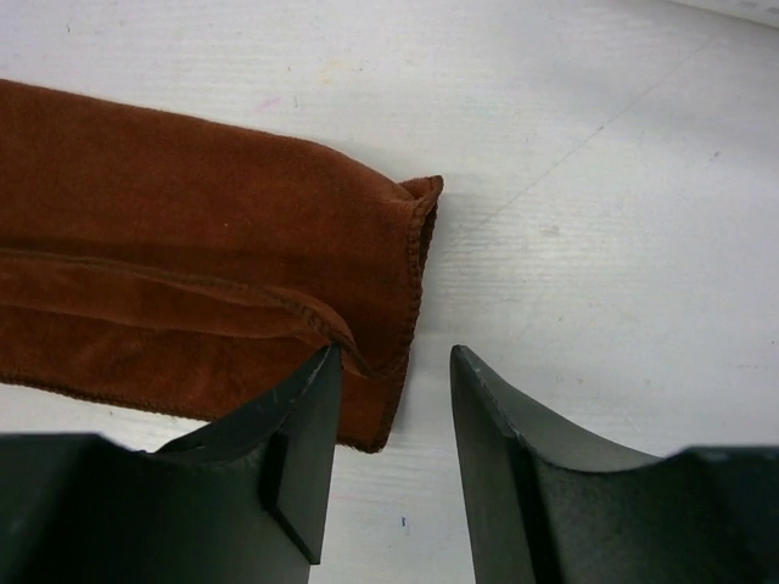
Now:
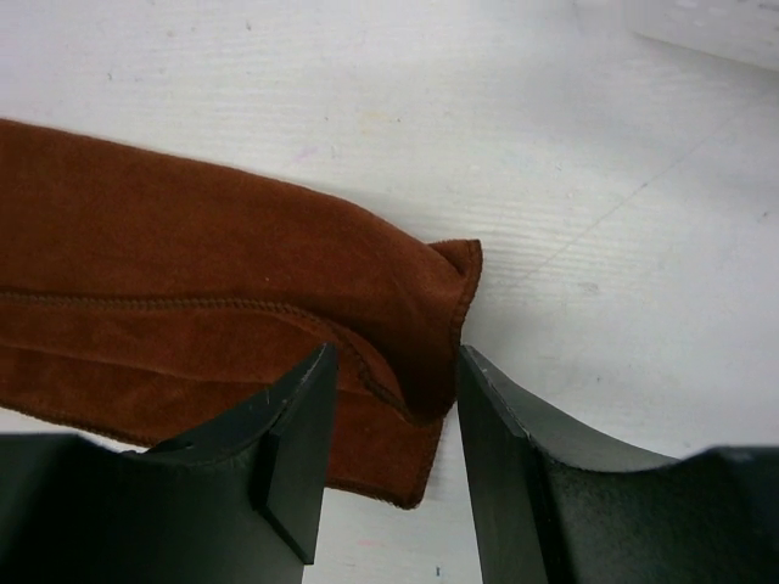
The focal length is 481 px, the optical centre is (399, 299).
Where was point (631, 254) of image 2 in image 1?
[589, 196]
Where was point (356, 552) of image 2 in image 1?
hidden
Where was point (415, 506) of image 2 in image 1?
[378, 451]
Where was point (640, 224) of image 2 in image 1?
[598, 166]
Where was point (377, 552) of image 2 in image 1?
[341, 505]
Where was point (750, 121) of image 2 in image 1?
[700, 64]
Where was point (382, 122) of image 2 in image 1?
[344, 71]
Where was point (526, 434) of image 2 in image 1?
on the gripper
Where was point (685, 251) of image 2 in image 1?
[642, 191]
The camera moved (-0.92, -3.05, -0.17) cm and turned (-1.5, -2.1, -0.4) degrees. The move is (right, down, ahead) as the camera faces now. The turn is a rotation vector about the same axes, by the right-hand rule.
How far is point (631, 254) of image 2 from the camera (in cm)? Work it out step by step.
Same point in image 1: (589, 196)
Lens distortion: small
Without the rotation = (589, 196) rotated by (1.5, 2.1, 0.4) degrees = (612, 182)
Disparity in y = 182 − 254 = -72 px
Pixels from centre = 182 − 299 = -117 px
Depth = (focal length × move down − pixels from centre × move ahead) ÷ disparity = (481 × (-3.05) − (-117) × (-0.17)) ÷ (-72) = (-1467.05 − 19.89) ÷ (-72) = -1486.94 ÷ (-72) = 20.7 cm
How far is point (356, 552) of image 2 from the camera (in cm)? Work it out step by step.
Same point in image 1: hidden, so can't triangulate
Depth by eye ≈ 22.6 cm
